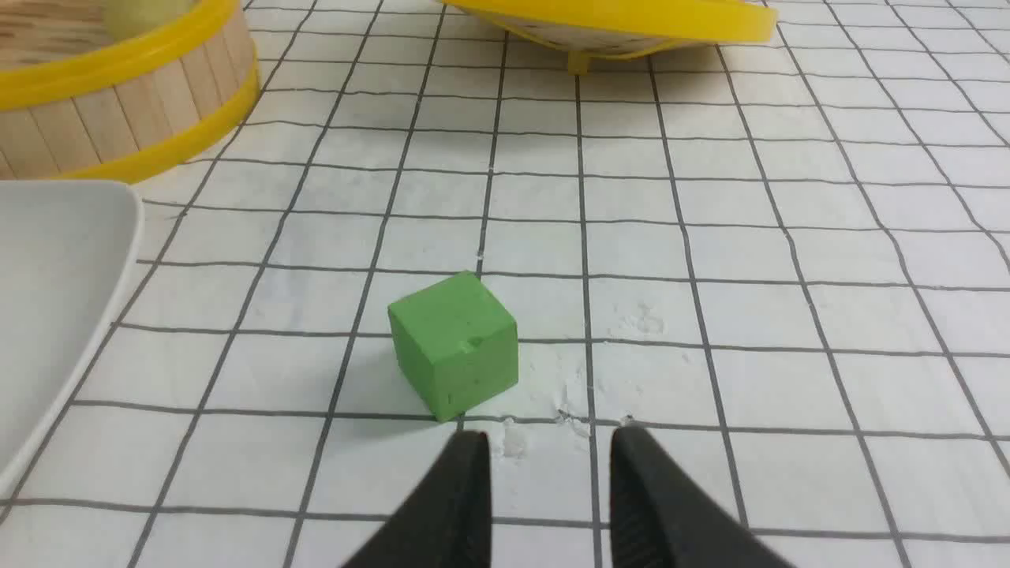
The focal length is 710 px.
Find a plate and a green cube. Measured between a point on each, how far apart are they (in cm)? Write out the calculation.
Plate: pixel (55, 300), depth ≈ 30.2 cm
Green cube: pixel (453, 344), depth ≈ 24.8 cm
Gap in the image plane ≈ 17.2 cm
Depth gap = 30.2 - 24.8 = 5.4 cm
Distance = √(gap in the image plane² + depth gap²) = √(17.2² + 5.4²) = 18.0 cm
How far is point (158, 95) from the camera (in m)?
0.363
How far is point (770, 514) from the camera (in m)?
0.242
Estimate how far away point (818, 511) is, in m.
0.243
